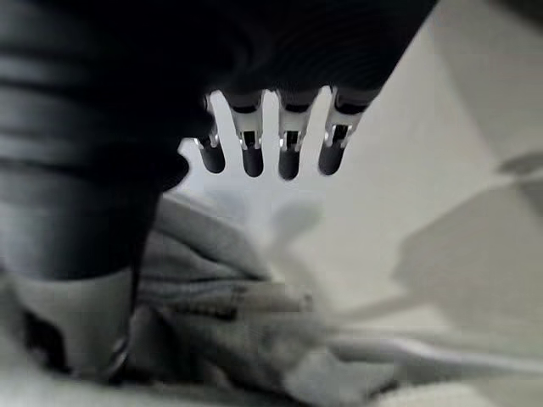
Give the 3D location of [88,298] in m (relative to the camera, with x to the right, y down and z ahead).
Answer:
(-0.059, 0.029, 0.093)

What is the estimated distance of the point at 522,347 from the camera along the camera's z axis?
217 millimetres

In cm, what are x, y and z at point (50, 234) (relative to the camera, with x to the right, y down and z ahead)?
(-6.8, 0.6, 8.8)

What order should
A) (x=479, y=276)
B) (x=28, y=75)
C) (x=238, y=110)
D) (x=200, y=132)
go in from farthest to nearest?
1. (x=479, y=276)
2. (x=238, y=110)
3. (x=200, y=132)
4. (x=28, y=75)

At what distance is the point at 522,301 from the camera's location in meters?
0.230

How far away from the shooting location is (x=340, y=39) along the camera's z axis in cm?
8.7

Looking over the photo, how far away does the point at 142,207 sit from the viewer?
97mm

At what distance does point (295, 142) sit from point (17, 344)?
16.5cm

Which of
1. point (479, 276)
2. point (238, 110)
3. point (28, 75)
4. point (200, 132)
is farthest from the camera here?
point (479, 276)

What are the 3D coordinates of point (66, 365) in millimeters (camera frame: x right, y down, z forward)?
(-75, 58, 105)

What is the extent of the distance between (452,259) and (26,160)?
1.023 feet

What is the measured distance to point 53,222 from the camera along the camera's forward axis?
0.086 meters

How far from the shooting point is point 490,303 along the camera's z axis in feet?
0.777

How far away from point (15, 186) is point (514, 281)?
34.2 centimetres

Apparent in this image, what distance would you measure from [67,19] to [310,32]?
6.6 cm

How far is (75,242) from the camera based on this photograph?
0.092 meters

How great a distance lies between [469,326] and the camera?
237 mm

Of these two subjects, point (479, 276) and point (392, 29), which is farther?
point (479, 276)

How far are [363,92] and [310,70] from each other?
35mm

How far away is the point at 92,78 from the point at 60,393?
0.106 m

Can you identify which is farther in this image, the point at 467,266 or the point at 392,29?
the point at 467,266

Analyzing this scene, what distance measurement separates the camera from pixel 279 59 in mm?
91

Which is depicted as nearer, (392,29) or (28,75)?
(28,75)
